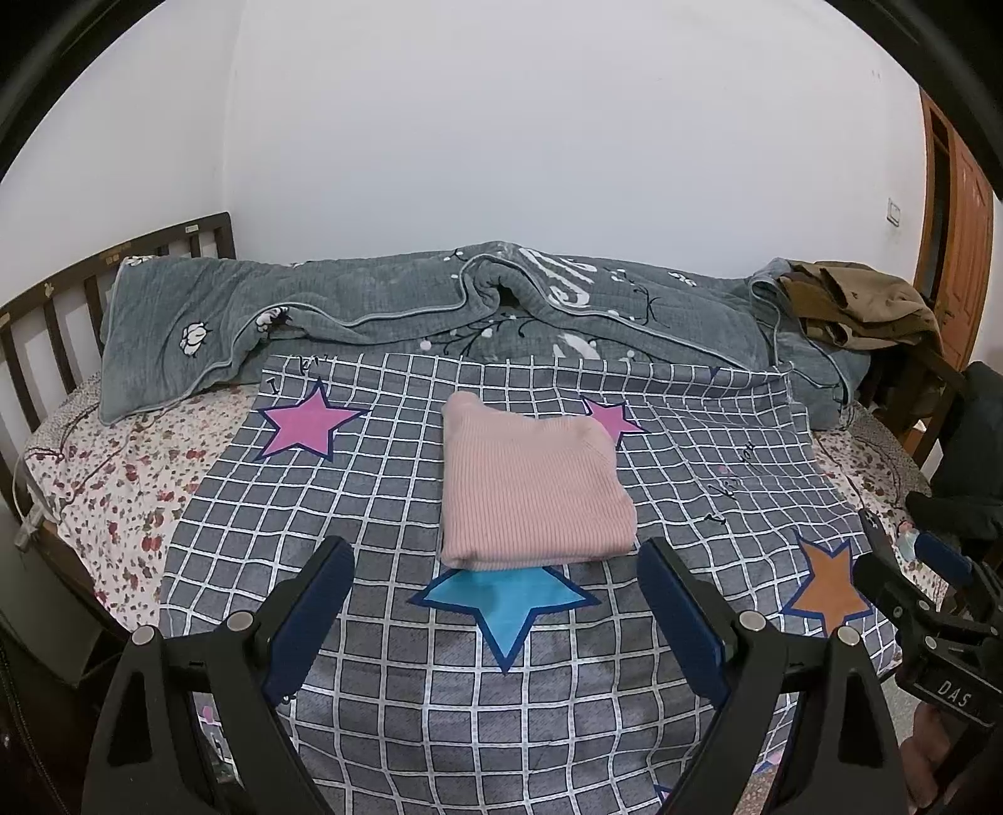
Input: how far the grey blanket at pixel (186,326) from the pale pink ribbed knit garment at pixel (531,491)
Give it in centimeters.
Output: 73.4
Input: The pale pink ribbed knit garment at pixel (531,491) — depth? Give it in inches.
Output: 15.6
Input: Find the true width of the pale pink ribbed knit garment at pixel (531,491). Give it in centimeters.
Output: 18.9
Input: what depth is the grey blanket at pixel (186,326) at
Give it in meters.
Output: 0.567
